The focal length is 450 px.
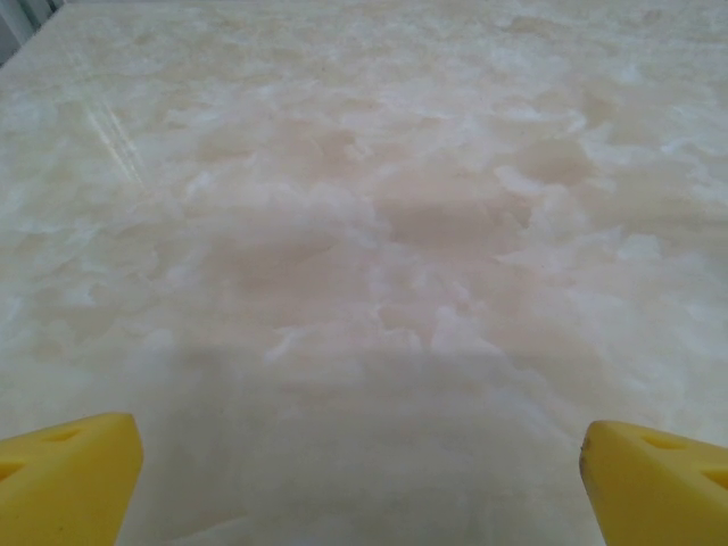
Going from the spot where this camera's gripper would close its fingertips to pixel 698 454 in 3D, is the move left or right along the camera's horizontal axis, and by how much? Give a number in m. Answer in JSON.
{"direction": "right", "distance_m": 0.056}

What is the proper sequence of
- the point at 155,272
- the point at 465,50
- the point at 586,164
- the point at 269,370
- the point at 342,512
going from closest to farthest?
the point at 342,512
the point at 269,370
the point at 155,272
the point at 586,164
the point at 465,50

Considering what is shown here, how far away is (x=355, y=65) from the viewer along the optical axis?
0.285 meters

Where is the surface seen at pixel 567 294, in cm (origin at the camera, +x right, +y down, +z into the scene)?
(8.3, 0.7, 17.5)

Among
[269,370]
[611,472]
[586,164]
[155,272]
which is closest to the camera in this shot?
[611,472]

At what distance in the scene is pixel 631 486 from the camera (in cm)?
7.8

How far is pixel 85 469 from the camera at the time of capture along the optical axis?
7.7cm

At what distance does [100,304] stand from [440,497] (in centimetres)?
15.0

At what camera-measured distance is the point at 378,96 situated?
10.37 inches

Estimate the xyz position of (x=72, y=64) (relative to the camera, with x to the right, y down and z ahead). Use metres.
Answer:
(-0.196, -0.147, 0.305)

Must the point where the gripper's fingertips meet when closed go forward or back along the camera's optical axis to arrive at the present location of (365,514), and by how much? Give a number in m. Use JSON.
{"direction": "forward", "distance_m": 0.039}

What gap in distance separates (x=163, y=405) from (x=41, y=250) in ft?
0.347

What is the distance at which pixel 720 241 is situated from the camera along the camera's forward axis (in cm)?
18.7

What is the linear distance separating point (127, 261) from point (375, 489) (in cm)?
14.2

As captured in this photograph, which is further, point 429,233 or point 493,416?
point 429,233

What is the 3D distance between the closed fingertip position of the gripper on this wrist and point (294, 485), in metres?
0.058

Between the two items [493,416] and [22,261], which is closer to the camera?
[493,416]

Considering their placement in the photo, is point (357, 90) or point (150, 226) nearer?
point (150, 226)

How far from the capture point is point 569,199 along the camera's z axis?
0.206 metres

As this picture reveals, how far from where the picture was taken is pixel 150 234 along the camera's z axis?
205 millimetres

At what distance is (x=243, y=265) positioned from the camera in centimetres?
19.1

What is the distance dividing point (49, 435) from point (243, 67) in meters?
0.268

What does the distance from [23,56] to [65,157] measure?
141 mm

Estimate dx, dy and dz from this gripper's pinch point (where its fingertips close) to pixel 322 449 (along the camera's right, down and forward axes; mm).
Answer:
(-12, 22, 51)

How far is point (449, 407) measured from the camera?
151 millimetres

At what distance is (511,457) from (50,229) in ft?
0.725

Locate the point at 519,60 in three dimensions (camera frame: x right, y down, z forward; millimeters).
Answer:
(103, -136, 280)
